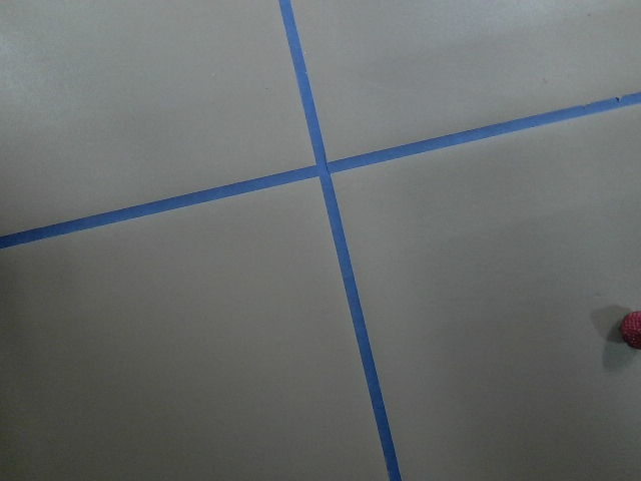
the spot at (288, 86) camera depth:
0.400 metres.
the spot at (410, 280) observed depth:
0.397 metres.
d(the spot at (65, 202), the spot at (353, 224)):
0.243 metres.
the spot at (353, 224) distance to camera:
0.398 metres.
camera depth of the spot at (65, 202):
0.392 metres.
sensor-to-spot at (305, 97) distance:
0.400 metres.
depth at the spot at (509, 397):
0.396 metres.
